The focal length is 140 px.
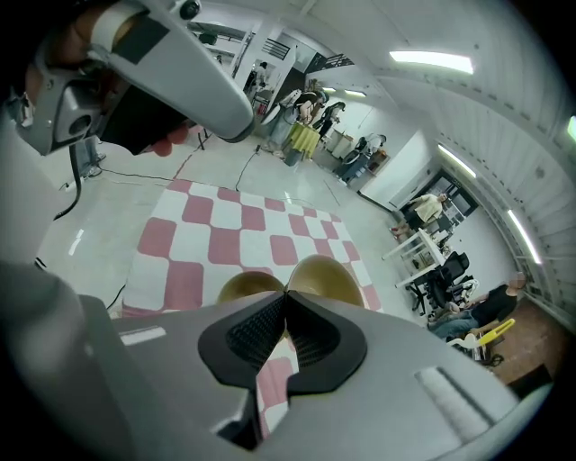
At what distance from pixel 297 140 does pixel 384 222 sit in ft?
9.964

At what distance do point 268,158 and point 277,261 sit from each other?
234.5cm

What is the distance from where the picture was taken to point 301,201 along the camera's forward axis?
1862 mm

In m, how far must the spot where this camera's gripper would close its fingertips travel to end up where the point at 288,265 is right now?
0.211

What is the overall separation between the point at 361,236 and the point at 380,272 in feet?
2.109

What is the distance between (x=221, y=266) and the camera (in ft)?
0.784

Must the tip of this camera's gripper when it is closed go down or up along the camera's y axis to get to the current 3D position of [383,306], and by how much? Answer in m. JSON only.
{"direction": "down", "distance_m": 0.941}

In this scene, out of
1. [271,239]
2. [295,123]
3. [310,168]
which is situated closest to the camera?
[271,239]

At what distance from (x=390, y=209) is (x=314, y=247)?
17.222 feet

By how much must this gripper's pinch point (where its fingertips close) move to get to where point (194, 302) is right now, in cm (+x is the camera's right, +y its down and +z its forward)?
(-14.5, 7.3, 7.1)

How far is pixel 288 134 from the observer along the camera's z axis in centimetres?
245.2

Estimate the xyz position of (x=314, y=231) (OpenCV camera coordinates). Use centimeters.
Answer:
(8.6, 1.9, 43.5)

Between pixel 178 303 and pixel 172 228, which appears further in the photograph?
pixel 172 228

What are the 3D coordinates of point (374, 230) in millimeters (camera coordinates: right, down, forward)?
(1790, 104, 2518)

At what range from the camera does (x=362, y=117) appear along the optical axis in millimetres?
3262

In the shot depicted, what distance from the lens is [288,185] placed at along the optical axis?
6.430 ft

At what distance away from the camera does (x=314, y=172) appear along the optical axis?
2.868 meters

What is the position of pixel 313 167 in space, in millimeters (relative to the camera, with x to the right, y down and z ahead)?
(603, -1377, 3035)

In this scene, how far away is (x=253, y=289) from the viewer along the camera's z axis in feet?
0.666

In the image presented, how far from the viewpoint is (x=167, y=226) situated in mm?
224

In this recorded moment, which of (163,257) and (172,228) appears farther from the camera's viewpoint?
(172,228)

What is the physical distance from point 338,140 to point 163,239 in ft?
16.136

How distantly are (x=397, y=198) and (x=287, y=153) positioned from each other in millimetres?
3917

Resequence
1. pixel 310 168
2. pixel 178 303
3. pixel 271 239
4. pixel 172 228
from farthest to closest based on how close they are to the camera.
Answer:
1. pixel 310 168
2. pixel 271 239
3. pixel 172 228
4. pixel 178 303

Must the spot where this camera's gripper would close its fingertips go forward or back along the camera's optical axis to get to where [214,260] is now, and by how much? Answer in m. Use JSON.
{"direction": "forward", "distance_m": 0.132}

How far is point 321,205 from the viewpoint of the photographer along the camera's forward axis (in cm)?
204.7

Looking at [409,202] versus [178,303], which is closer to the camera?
[178,303]
